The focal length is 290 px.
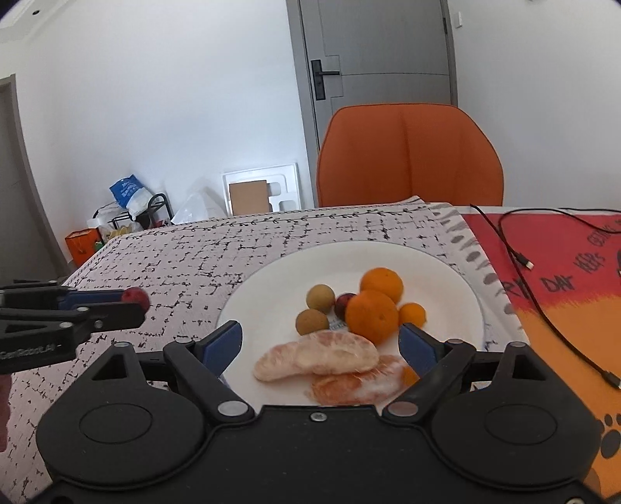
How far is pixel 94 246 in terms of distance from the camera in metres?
1.828

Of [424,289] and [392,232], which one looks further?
[392,232]

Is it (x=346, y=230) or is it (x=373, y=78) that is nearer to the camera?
(x=346, y=230)

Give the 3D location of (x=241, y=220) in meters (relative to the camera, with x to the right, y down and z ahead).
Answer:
(-0.132, -0.061, 0.479)

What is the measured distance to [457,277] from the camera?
0.735 ft

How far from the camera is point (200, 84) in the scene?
4.577ft

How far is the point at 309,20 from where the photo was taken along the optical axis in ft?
3.846

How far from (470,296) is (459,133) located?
0.597 metres

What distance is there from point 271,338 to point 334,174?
47.3 centimetres

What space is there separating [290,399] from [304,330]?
5.8 cm

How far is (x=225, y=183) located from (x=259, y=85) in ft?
2.061

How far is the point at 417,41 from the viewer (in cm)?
118.5

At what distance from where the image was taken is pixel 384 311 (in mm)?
204

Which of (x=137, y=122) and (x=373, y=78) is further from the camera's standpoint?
(x=137, y=122)

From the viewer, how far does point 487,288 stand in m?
0.246

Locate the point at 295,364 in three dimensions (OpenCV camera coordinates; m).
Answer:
(-0.016, 0.075, 0.191)

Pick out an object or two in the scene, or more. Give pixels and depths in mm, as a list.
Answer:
- red fruit (136,297): 170 mm
- plate (272,279): 271 mm

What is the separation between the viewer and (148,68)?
131.6 centimetres
